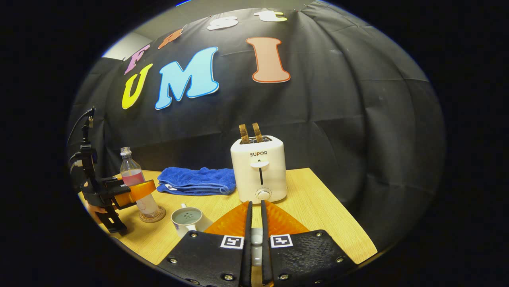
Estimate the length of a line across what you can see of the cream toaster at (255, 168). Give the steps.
True size ≈ 11.5 cm
Opposite edges: (234, 171), (285, 165)
Size in the image = √((285 - 234)² + (171 - 165)²) = 51 px
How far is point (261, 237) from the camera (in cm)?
7.0
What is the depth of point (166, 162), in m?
0.51
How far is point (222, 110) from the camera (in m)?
0.46
